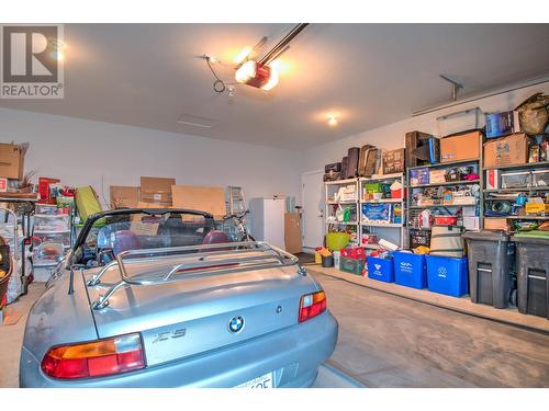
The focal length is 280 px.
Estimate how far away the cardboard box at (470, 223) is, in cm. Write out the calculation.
Edges: (462, 223), (480, 223)
True size ≈ 25.3 cm
Size in pixels = 480 − 462 = 18 px
Distance from the camera = focal length × true size ÷ size in pixels = 280 × 25.3 ÷ 18 = 393.6 cm
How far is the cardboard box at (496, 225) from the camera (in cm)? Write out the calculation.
Edges: (483, 224), (510, 224)
True size ≈ 35.5 cm
Size in pixels = 510 − 483 = 27 px
Distance from the camera = focal length × true size ÷ size in pixels = 280 × 35.5 ÷ 27 = 368.1 cm
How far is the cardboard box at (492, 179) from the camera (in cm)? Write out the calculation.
Edges: (492, 169), (492, 190)
True size ≈ 28.0 cm
Size in pixels = 190 − 169 = 21 px
Distance from the camera = focal length × true size ÷ size in pixels = 280 × 28.0 ÷ 21 = 373.3 cm
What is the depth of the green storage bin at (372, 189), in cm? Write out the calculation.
Edges: (363, 187), (381, 187)
True size ≈ 35.5 cm
Size in pixels = 381 − 363 = 18 px
Distance from the camera = focal length × true size ÷ size in pixels = 280 × 35.5 ÷ 18 = 552.2 cm
